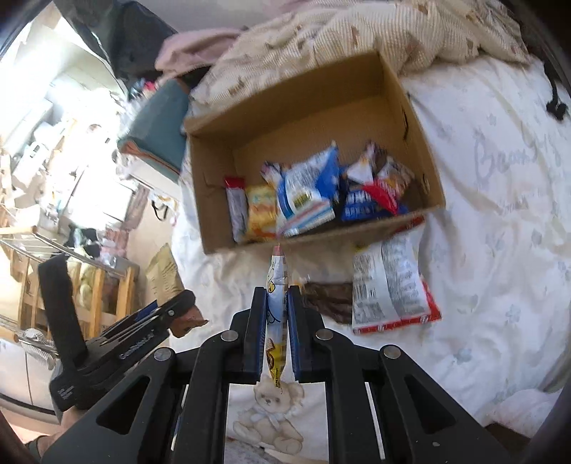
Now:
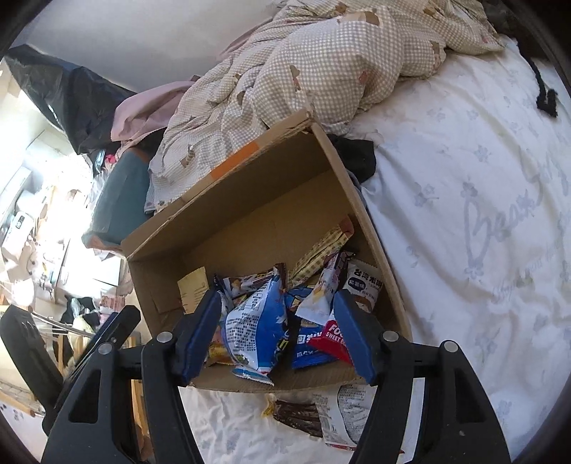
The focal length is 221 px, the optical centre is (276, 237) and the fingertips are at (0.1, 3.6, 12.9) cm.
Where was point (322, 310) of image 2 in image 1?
[368, 174]
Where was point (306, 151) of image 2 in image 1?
[366, 72]
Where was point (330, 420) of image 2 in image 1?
[369, 284]
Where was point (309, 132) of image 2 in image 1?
[376, 54]
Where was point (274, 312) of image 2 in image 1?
[331, 171]
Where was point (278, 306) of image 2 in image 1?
[334, 168]
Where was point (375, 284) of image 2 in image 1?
[408, 172]
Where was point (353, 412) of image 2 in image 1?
[397, 259]
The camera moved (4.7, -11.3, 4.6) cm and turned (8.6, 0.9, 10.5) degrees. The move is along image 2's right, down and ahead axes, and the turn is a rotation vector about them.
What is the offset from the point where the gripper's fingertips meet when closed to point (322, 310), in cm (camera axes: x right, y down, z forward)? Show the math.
In image 1: (368, 174)
Lens distortion: too large to triangulate
Depth by eye: about 17.8 cm
Right of the camera: about 3.9 cm
Down from the camera: about 6.2 cm
From the fingertips = (right, down, depth) - fingertips = (3.9, 6.2, 17.8) - (0.1, 3.6, 12.9) = (3.8, 2.6, 4.9) cm
Between the fingers? no
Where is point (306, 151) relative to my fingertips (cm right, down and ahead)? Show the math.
In image 1: (366, 72)
Lens distortion: too large to triangulate
Depth by eye: about 17.1 cm
Right of the camera: about 2.5 cm
Down from the camera: about -7.0 cm
From the fingertips = (right, down, depth) - fingertips = (2.5, -7.0, 17.1) - (0.1, 3.6, 12.9) = (2.4, -10.6, 4.2) cm
Between the fingers? no
